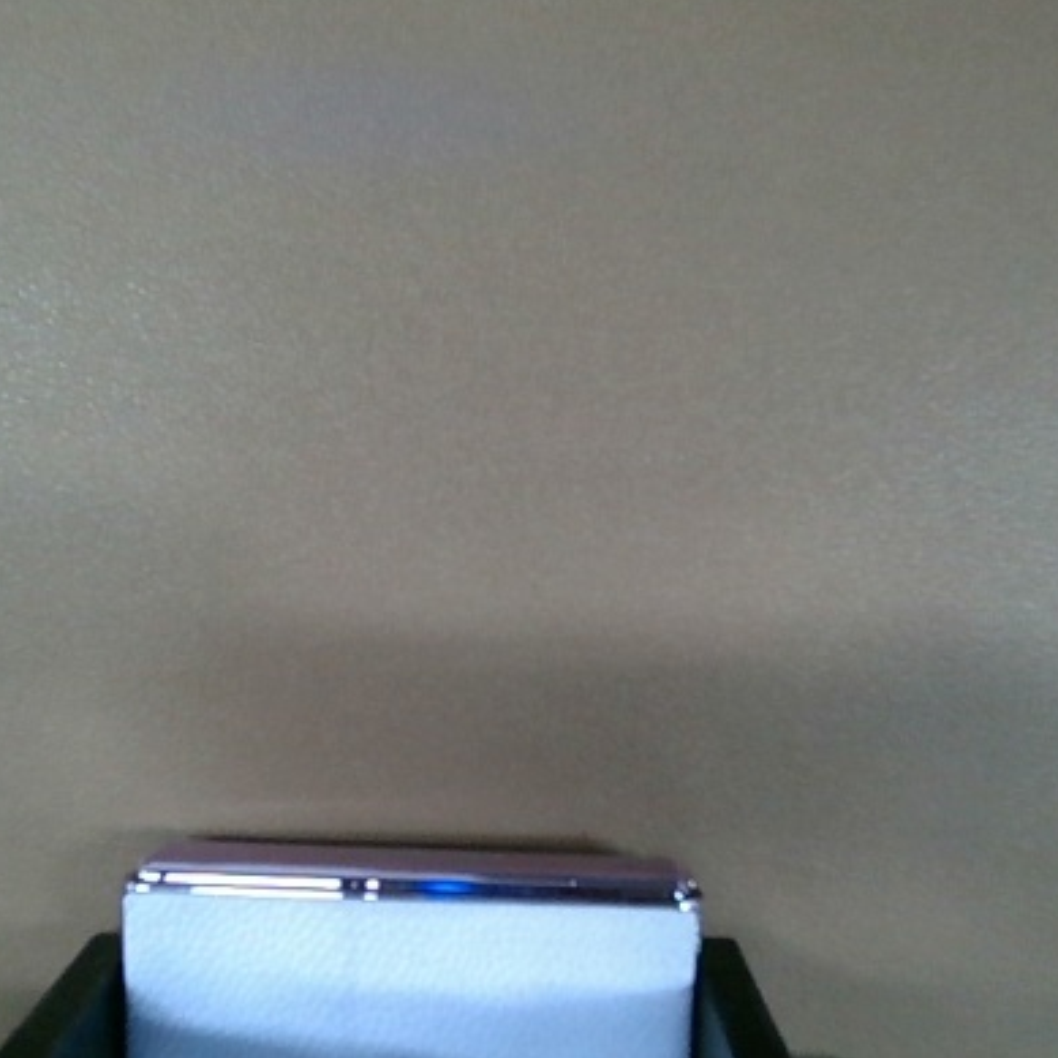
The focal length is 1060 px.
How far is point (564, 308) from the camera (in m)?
0.148
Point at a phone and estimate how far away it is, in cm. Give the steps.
Location: (422, 1045)
Opposite edges: (129, 1040), (689, 1040)
Apparent span = 689 − 129 = 560 px
Real span ≈ 7.2 cm
Distance = focal length × real span ÷ apparent span = 1060 × 7.2 ÷ 560 = 13.6 cm
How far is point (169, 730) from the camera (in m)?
0.148
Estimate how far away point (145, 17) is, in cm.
14.3
